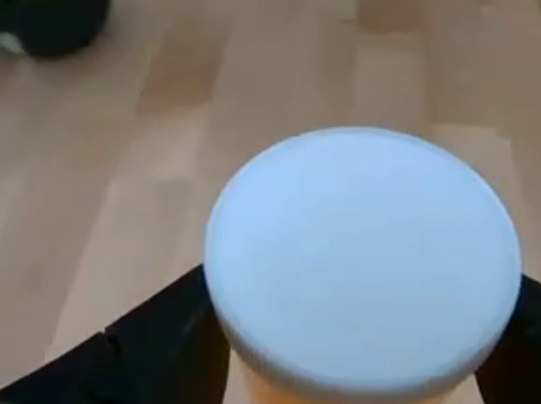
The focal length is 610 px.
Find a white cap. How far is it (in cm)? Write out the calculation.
Location: (362, 259)
Opposite edges: (204, 264), (521, 264)
Size in the image = 521 - 204 = 317 px
Actual size ≈ 4.4 cm
Depth = focal length × actual size / size in the image = 610 × 4.4 / 317 = 8.5 cm
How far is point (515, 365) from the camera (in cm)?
8.4
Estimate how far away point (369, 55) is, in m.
0.424
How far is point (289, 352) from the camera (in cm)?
7.8
